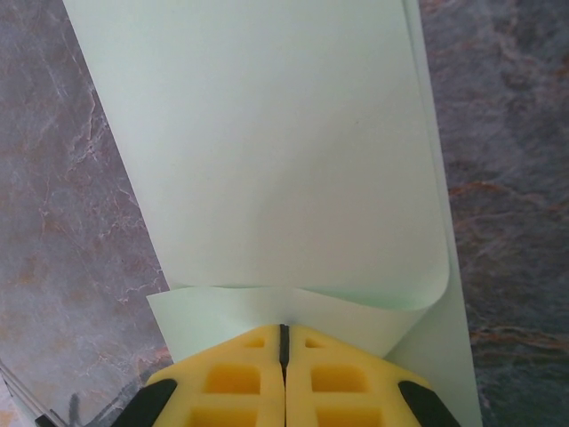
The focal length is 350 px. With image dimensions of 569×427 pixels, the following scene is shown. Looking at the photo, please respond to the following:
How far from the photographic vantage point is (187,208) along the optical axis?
0.342ft

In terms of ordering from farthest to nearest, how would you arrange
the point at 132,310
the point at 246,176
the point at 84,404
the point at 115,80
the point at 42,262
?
the point at 84,404 > the point at 42,262 > the point at 132,310 > the point at 115,80 > the point at 246,176

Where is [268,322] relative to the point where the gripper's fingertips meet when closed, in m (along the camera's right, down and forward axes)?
(-0.006, -0.004, 0.004)

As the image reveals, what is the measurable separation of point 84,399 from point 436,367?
0.299 meters

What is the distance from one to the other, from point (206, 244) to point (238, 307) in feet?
0.069

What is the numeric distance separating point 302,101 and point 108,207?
0.101 m

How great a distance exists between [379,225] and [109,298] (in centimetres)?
14.9

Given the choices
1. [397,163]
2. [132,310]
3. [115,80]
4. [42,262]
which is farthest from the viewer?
[42,262]

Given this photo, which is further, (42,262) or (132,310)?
(42,262)

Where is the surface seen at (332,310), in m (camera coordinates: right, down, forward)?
(0.010, 0.023, 0.082)

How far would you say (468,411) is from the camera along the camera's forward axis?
0.223ft

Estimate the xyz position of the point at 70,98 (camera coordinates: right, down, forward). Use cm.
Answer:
(-7.9, -4.1, 12.6)

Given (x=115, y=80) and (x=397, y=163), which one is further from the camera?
(x=115, y=80)

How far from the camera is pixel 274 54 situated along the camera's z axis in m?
0.069

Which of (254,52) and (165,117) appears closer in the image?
(254,52)

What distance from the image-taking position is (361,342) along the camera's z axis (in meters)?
0.080

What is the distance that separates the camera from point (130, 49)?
0.095m

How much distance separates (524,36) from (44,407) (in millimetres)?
558

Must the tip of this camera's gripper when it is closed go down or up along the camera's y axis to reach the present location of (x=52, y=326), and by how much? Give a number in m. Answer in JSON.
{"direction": "down", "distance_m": 0.051}

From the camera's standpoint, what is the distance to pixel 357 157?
65 millimetres

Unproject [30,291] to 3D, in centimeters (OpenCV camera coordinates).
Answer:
(-19.6, 6.1, 26.2)

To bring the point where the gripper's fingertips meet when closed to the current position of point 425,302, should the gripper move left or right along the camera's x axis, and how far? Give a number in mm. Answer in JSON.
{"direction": "right", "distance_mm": 26}

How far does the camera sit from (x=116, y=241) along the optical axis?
0.140m

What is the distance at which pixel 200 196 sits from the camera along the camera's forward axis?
0.098m

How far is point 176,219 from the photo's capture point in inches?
4.30

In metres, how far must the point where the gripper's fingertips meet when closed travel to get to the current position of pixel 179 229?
0.049

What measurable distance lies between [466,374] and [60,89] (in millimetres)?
155
